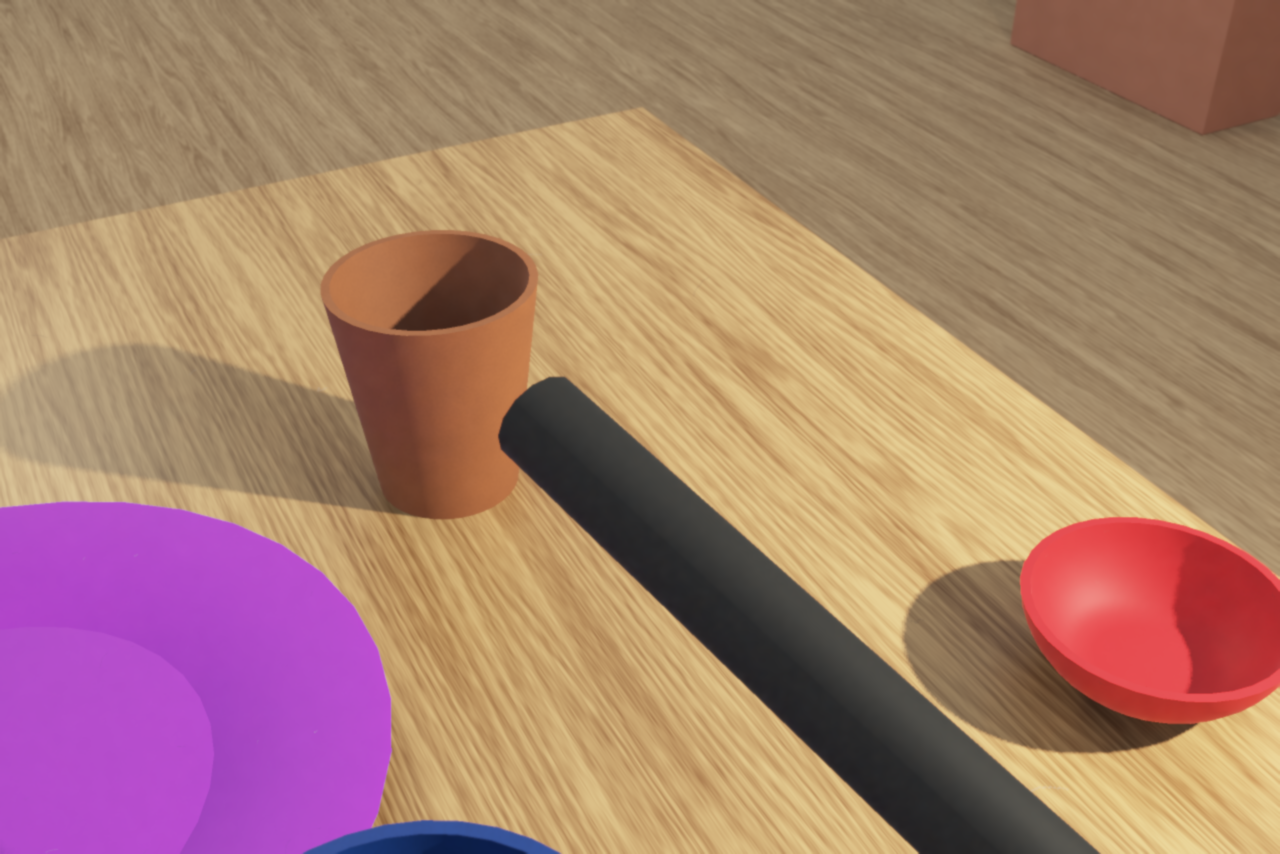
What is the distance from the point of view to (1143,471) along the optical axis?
1633 millimetres

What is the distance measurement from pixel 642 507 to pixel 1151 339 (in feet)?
5.682

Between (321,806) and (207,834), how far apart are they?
0.032 m

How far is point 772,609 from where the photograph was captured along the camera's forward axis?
0.267 m

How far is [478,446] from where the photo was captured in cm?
48.0

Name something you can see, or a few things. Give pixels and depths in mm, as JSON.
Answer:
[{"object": "cup", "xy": [435, 375], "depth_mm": 454}]

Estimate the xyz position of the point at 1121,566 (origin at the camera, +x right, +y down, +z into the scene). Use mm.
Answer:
(156, 45, 455)

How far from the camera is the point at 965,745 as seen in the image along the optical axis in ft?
0.819

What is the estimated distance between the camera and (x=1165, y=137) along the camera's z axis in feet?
7.911

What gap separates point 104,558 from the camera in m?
0.464

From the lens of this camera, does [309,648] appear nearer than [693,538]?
No

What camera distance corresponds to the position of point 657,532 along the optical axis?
0.919 feet

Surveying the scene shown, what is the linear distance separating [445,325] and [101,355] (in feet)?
0.560

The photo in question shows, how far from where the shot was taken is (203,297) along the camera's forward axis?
62.8 cm

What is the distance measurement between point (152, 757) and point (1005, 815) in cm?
26.2

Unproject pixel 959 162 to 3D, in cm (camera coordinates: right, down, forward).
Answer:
(52.9, -43.8, 233.1)

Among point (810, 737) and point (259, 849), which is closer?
point (810, 737)

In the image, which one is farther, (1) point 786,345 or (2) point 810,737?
(1) point 786,345
